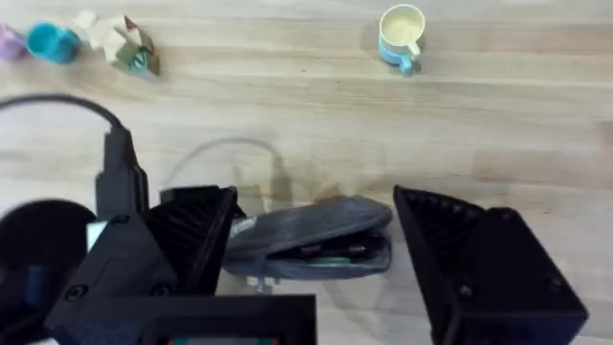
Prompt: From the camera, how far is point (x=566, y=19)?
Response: 48.9 cm

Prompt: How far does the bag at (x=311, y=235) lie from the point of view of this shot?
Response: 41.3 cm

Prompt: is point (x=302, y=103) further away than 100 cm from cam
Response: no

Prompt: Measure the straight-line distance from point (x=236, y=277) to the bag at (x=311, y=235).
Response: 14.6 cm

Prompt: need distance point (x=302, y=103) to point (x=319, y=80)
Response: 4.4 cm

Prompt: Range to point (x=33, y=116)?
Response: 55.9 cm

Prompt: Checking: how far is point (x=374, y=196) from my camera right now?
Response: 48.1 cm

